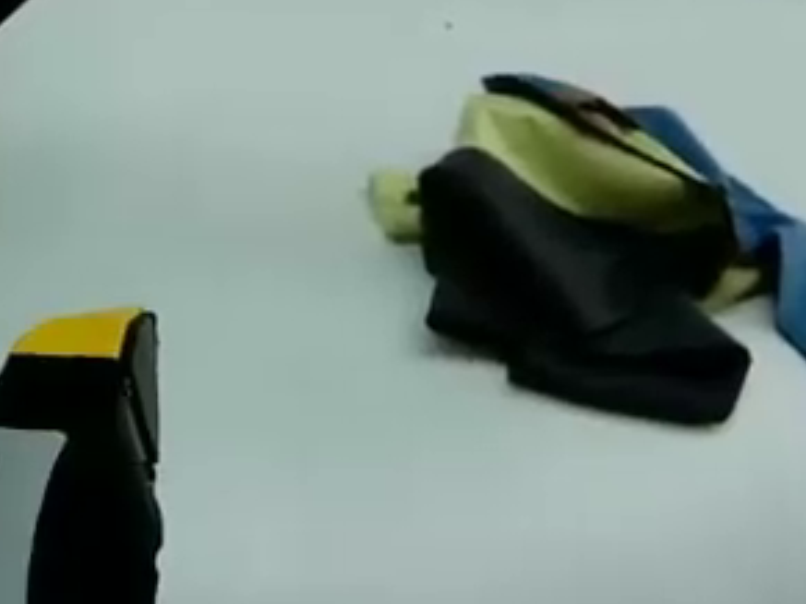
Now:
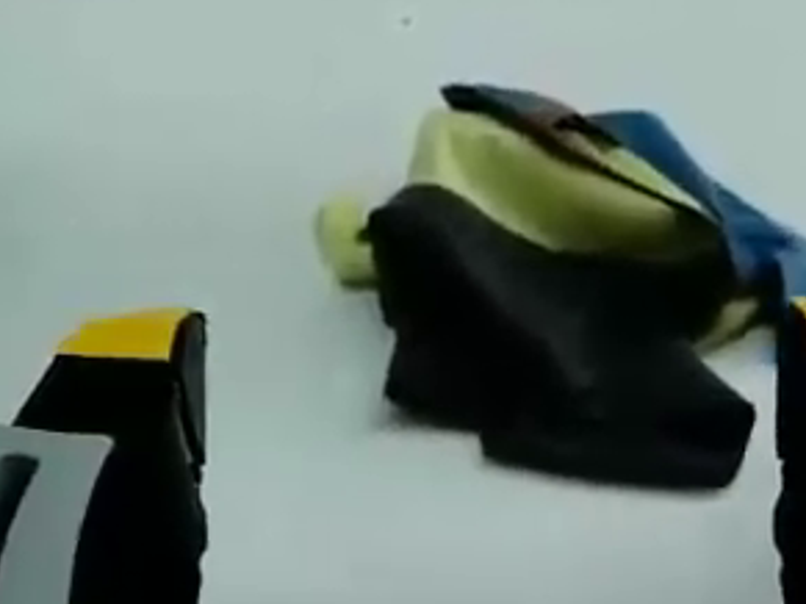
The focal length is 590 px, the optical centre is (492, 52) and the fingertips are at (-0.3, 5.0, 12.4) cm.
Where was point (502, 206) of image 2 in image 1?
[535, 173]
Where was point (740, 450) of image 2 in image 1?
[736, 391]
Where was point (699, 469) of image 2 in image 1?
[700, 406]
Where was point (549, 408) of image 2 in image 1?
[569, 347]
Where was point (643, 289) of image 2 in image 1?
[655, 251]
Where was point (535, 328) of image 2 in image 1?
[561, 278]
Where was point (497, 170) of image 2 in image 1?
[531, 143]
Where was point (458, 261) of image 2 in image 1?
[496, 216]
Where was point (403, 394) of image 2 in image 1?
[440, 329]
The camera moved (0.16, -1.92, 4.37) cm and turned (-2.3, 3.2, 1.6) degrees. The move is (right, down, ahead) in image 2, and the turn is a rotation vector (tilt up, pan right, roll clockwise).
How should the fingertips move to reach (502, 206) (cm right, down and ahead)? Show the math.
Same point in image 1: (535, 173)
Lens distortion: small
With the camera's turn undone = (535, 173) rotated by (2.3, -3.2, -1.6) degrees = (505, 147)
Parallax in y = 147 - 206 = -59 px
Pixels from centre = 147 - 52 = 95 px
Depth = (focal length * move down - pixels from centre * move ahead) / parallax = (590 * (-1.92) - 95 * 4.37) / (-59) = (-1132.8 - 415.15) / (-59) = -1547.95 / (-59) = 26.2 cm
Right of the camera ~ 0.4 cm
Down from the camera ~ 7.0 cm
From the fingertips = (right, down, depth) - fingertips = (0.4, 7.0, 26.2) - (-0.3, 5.0, 12.4) = (0.7, 2.0, 13.8) cm
Would closing now pinch that exact spot? no
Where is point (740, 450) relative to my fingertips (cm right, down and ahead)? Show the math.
Same point in image 1: (736, 391)
Lens distortion: too large to triangulate
Estimated depth ~ 17.9 cm
Right of the camera ~ 9.8 cm
Down from the camera ~ 15.8 cm
From the fingertips = (right, down, depth) - fingertips = (9.8, 15.8, 17.9) - (-0.3, 5.0, 12.4) = (10.1, 10.8, 5.5) cm
Would closing now pinch that exact spot? no
